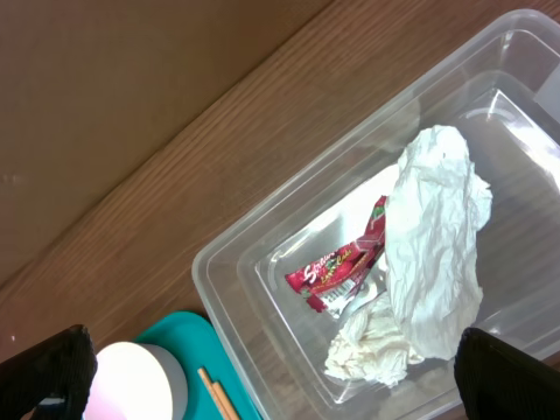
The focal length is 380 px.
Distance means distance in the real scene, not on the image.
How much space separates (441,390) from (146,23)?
1.240ft

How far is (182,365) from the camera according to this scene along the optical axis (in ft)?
1.39

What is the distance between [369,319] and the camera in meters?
0.34

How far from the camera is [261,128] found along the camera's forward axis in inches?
16.95

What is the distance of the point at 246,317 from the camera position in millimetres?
358

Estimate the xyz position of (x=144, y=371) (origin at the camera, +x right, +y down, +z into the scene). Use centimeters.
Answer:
(-13.8, 16.4, 38.1)

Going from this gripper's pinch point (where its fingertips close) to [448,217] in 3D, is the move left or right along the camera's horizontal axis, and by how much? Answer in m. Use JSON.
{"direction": "right", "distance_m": 0.131}

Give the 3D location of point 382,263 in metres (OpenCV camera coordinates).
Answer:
(0.094, 0.049, 0.352)

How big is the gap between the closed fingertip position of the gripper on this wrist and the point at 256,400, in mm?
212

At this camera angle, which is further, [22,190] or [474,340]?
[22,190]

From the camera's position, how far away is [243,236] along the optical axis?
1.046 ft

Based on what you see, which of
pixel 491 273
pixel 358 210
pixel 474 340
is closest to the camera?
pixel 474 340

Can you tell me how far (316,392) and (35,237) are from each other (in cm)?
40.9

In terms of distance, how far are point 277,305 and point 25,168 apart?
11.76 inches

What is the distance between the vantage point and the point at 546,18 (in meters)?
0.25

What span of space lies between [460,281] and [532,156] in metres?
0.13

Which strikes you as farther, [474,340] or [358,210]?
[358,210]

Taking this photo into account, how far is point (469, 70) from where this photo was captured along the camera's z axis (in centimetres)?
29.3

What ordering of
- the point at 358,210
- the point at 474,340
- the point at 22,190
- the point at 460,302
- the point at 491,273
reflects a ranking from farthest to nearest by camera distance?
1. the point at 22,190
2. the point at 358,210
3. the point at 491,273
4. the point at 460,302
5. the point at 474,340

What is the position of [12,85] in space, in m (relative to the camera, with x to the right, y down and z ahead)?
(-0.220, -0.102, 0.304)

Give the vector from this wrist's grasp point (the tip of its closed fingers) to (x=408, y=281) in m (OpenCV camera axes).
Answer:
(0.105, 0.023, 0.211)

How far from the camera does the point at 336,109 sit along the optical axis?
1.319ft

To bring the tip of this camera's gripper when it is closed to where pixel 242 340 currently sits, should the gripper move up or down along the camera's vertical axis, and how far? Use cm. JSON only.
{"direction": "down", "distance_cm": 7.0}

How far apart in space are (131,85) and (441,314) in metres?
0.35

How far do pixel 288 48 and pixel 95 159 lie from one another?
25.6 centimetres

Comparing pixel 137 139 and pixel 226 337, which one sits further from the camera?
pixel 137 139

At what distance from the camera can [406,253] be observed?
1.008 feet
